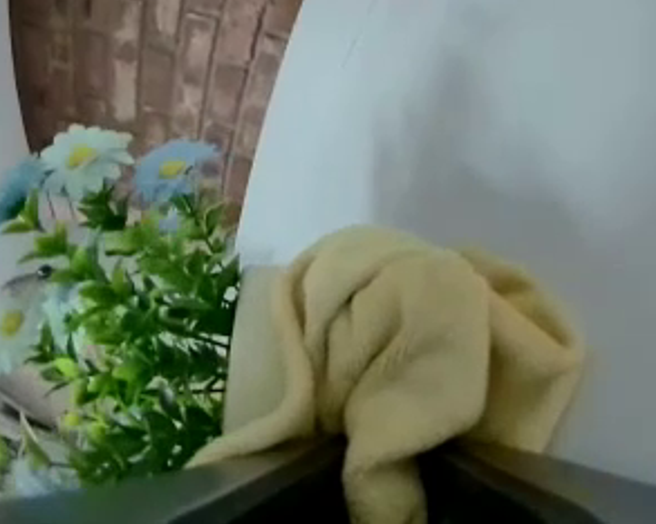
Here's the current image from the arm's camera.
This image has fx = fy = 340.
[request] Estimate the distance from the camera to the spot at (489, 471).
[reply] about 2.7 inches
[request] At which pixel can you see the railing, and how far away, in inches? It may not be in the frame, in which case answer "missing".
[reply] missing
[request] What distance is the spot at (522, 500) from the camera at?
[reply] about 2.1 inches
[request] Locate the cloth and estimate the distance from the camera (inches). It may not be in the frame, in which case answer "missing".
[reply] (408, 350), 3.8 inches
